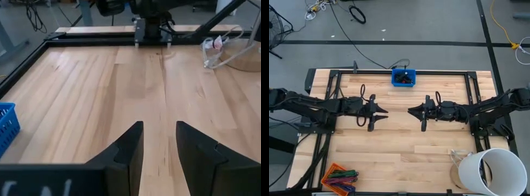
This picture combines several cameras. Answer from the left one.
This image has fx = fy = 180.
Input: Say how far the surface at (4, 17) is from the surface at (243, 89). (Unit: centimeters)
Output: 456.6cm
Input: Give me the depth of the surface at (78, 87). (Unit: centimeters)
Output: 44.9cm
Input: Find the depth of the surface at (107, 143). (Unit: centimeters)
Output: 31.9cm
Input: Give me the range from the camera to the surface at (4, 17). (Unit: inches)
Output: 145.2in
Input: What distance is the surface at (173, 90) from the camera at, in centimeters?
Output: 41.4cm
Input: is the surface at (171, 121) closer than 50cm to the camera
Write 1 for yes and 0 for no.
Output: 1
